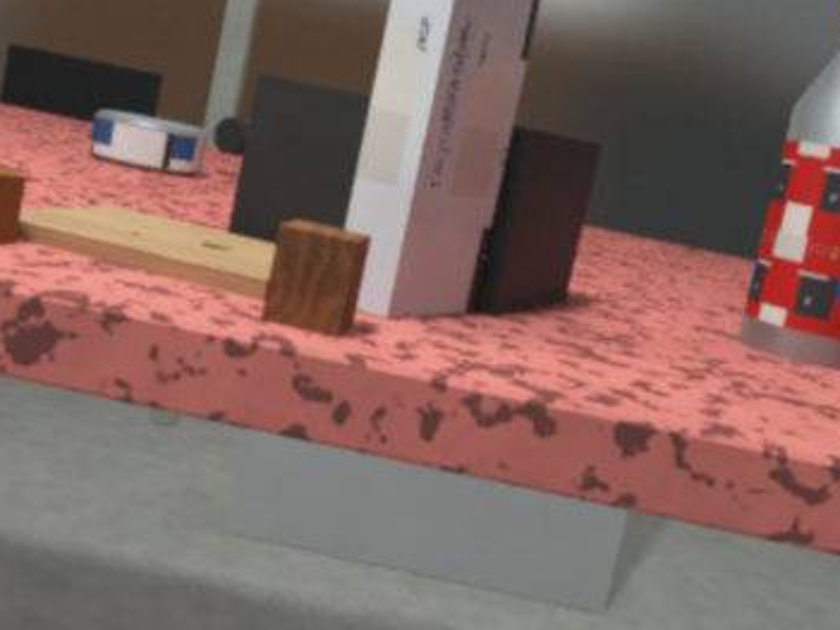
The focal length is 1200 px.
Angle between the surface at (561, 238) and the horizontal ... 90 degrees
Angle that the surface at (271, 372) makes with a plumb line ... 0 degrees
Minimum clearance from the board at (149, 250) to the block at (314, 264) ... 1.2 centimeters
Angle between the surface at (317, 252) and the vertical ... 0 degrees
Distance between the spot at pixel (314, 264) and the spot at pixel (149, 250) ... 8.3 centimeters
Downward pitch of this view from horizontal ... 9 degrees
